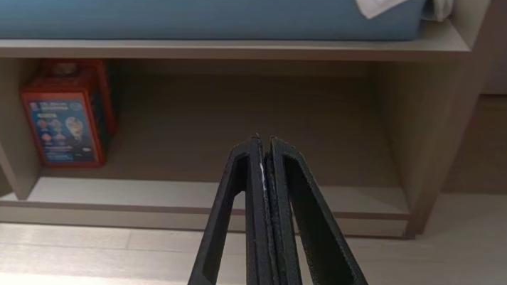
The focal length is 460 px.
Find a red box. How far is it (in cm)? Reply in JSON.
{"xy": [62, 99], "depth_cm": 90.5}
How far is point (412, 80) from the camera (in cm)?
90.9
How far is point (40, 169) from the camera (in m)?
1.00
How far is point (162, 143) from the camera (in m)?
1.07
